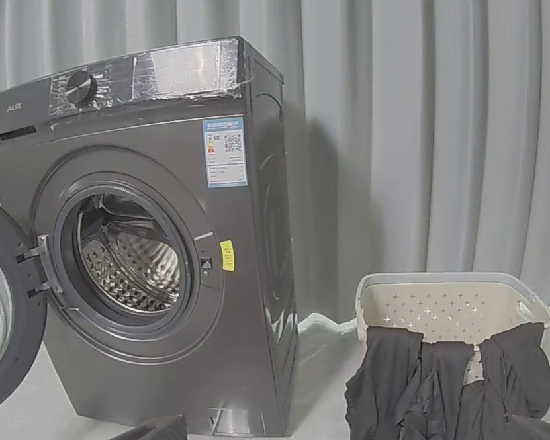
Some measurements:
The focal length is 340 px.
What distance separates the clothes seen at column 443, row 388 from the camera (inches)? No need to be exact. Leave out the unit.
20

Looking at this photo, is the spot at pixel column 226, row 170 or the spot at pixel column 283, row 180 farther from where the picture was taken?
spot at pixel column 283, row 180

Please determine whether the spot at pixel column 123, row 350 is closer to the camera than the spot at pixel column 412, row 141.
yes

What distance separates the spot at pixel column 436, row 243 from the camera (inches)? No need to be exact. Leave out the unit.
44

